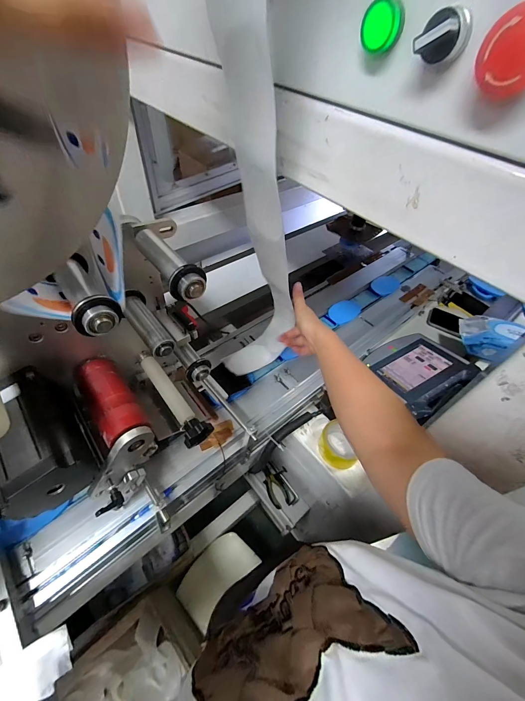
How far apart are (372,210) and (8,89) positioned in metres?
0.283

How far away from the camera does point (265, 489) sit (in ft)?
2.836

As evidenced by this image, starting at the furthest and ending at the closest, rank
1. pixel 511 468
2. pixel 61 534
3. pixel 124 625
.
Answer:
pixel 124 625
pixel 61 534
pixel 511 468

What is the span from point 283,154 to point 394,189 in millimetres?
146

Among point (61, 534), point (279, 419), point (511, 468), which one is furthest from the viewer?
point (279, 419)

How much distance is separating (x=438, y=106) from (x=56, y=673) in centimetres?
70.3

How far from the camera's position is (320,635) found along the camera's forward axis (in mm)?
203

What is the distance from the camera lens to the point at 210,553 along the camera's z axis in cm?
102.9

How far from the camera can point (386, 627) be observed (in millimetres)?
194

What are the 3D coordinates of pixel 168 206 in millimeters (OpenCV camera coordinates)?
(-348, -533, 1100)

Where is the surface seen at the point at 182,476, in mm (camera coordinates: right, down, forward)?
(-146, 229, 541)

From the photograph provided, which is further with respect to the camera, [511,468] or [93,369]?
[93,369]

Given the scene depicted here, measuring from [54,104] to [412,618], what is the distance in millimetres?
400

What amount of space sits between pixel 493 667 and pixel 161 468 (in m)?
0.504

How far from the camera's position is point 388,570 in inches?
9.03

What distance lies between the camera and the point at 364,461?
1.236 ft

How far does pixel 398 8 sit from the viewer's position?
0.663ft

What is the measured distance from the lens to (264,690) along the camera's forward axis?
0.608 feet

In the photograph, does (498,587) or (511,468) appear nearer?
(498,587)

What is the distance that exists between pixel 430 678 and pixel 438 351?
0.673 meters

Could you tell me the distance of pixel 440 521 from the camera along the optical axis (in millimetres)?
250

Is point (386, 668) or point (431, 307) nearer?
point (386, 668)

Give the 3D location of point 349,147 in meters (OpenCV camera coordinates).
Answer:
(0.082, -0.192, 0.280)
